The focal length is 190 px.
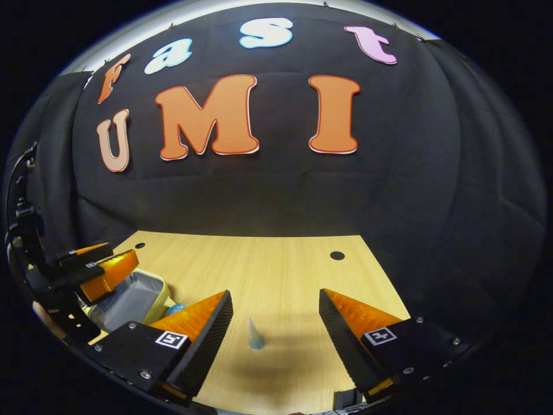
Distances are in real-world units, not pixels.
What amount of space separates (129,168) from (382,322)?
88.2cm

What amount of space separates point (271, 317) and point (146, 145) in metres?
0.76

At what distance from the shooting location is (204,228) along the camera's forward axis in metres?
0.72

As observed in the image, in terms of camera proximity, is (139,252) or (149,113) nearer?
(149,113)

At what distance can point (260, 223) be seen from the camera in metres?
0.70

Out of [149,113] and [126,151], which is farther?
[126,151]

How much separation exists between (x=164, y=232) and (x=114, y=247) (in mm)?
337

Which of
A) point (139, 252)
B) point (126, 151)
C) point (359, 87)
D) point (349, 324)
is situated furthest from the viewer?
point (139, 252)

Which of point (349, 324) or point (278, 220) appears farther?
point (278, 220)

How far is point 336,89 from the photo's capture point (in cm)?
44.0

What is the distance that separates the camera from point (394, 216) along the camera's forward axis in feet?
2.11

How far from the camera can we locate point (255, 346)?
279mm

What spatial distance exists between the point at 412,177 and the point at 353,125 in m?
0.32

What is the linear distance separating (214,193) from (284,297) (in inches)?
17.88

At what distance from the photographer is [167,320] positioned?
8.4 cm

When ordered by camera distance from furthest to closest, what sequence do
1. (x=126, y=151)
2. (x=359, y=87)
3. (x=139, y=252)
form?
(x=139, y=252), (x=126, y=151), (x=359, y=87)

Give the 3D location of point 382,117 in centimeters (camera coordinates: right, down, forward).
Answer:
(35.7, -34.1, 47.4)

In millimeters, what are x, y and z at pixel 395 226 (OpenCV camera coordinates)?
(499, 84, 655)

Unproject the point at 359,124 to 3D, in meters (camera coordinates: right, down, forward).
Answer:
(0.267, -0.302, 0.497)

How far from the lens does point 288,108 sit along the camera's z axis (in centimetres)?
48.3

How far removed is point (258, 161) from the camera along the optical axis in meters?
0.57

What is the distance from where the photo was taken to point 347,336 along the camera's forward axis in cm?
7.4

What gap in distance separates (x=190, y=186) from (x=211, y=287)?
40.5 cm
